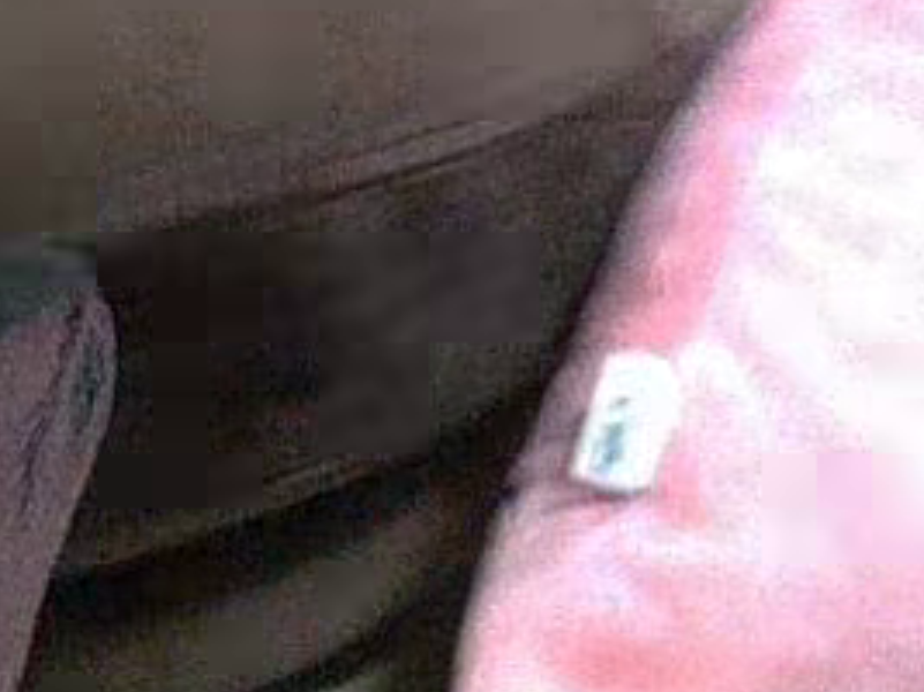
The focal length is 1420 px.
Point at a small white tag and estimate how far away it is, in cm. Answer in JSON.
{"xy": [628, 420], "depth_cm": 33.4}
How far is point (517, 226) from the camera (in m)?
0.384
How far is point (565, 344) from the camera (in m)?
0.443
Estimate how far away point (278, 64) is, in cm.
32.8
